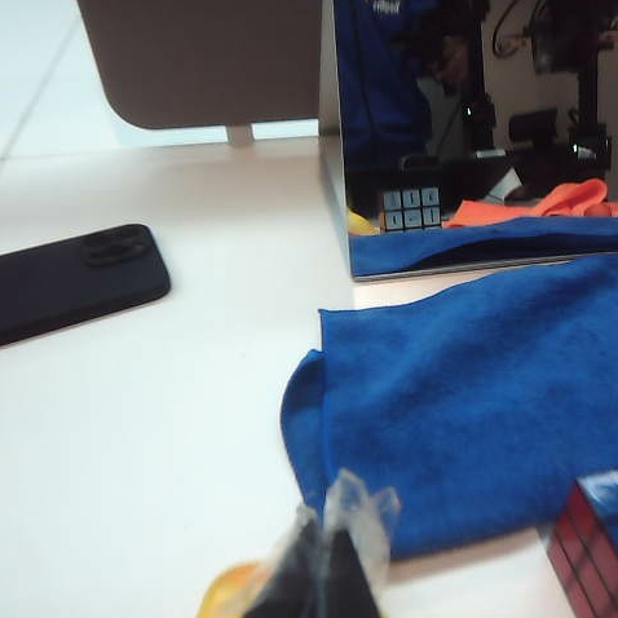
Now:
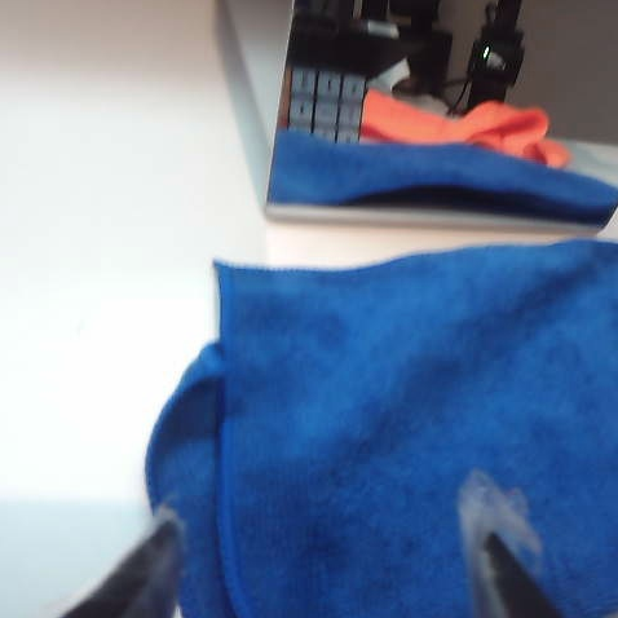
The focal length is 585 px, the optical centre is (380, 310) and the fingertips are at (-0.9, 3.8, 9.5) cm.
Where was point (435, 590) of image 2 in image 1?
[466, 482]
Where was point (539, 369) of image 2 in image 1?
[559, 349]
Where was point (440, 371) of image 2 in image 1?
[471, 353]
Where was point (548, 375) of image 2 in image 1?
[567, 353]
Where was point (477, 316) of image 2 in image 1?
[494, 314]
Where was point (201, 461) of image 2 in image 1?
[312, 417]
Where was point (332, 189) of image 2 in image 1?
[402, 258]
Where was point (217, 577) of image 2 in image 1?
[322, 476]
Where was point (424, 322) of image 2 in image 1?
[455, 322]
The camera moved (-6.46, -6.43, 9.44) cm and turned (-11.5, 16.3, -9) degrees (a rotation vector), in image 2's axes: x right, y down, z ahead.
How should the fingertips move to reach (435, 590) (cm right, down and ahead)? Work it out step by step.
In image 1: (466, 482)
Lens distortion: small
Without the rotation = (466, 482) rotated by (11.5, -16.3, 9) degrees = (280, 358)
Parallax in y = 358 − 590 = -232 px
Pixels from centre = 358 − 310 = 48 px
Depth = (focal length × move down − pixels from centre × move ahead) / parallax = (585 × (-6.43) − 48 × 9.44) / (-232) = (-3761.55 − 453.12) / (-232) = -4214.67 / (-232) = 18.2 cm
Right of the camera = (x − centre x) × depth / focal length = (435 − 380) × 18.2 / 585 = 1.7 cm
Down from the camera = (y − centre y) × depth / focal length = (590 − 310) × 18.2 / 585 = 8.7 cm
From the fingertips = (right, down, depth) − fingertips = (1.7, 8.7, 18.2) − (-0.9, 3.8, 9.5) = (2.6, 4.9, 8.7) cm
Is that point where the fingertips would close? no
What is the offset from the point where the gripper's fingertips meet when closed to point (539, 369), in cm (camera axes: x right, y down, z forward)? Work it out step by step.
In image 1: (559, 349)
Lens distortion: small
Without the rotation = (559, 349) rotated by (11.5, -16.3, 9) degrees = (389, 245)
Parallax in x = 389 − 539 = -150 px
Pixels from centre = 389 − 380 = 9 px
Depth = (focal length × move right − pixels from centre × move ahead) / parallax = (585 × (-6.46) − 9 × 9.44) / (-150) = (-3779.1 − 84.96) / (-150) = -3864.06 / (-150) = 25.8 cm
Right of the camera = (x − centre x) × depth / focal length = (539 − 380) × 25.8 / 585 = 7.0 cm
Down from the camera = (y − centre y) × depth / focal length = (369 − 310) × 25.8 / 585 = 2.6 cm
From the fingertips = (right, down, depth) − fingertips = (7.0, 2.6, 25.8) − (-0.9, 3.8, 9.5) = (7.9, -1.2, 16.3) cm
Is that point where the fingertips would close? no
